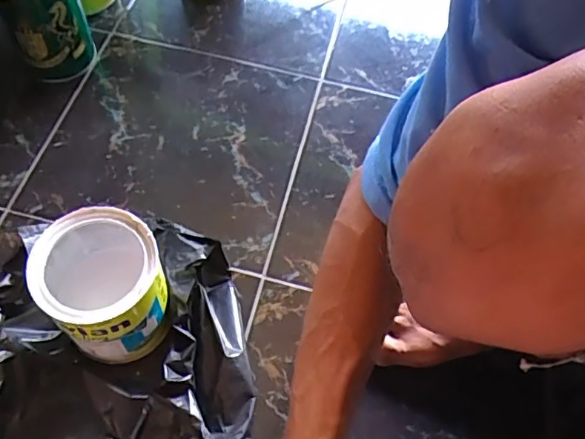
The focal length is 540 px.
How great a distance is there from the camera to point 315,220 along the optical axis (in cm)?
62.2

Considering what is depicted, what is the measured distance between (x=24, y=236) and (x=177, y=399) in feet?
0.753

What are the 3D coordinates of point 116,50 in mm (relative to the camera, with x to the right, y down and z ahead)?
(-247, -238, 743)

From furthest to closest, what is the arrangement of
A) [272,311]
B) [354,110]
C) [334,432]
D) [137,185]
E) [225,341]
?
[354,110]
[137,185]
[272,311]
[225,341]
[334,432]

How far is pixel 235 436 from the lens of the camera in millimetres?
477

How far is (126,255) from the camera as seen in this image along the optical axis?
0.550m

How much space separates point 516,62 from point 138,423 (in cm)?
42.4

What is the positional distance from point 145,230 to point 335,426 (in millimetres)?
224

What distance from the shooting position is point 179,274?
1.687 ft

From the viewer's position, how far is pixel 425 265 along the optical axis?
0.192m

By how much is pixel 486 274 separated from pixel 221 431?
383 millimetres

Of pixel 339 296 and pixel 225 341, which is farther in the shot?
pixel 225 341

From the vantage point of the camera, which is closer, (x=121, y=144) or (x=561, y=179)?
(x=561, y=179)

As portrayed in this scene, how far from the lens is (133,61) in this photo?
733 millimetres

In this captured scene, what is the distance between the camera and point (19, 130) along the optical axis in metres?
0.656

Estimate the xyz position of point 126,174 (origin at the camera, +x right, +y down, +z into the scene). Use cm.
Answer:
(-19.9, -5.4, 63.7)

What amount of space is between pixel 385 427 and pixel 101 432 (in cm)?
26.4

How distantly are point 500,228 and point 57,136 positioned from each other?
0.606 meters

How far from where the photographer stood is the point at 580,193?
6.10 inches

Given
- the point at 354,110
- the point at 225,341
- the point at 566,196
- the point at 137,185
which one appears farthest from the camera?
the point at 354,110

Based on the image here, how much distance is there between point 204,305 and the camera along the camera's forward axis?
0.523 metres

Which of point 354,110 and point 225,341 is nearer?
point 225,341

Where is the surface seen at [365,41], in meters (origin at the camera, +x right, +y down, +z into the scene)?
(0.102, -0.251, 0.768)
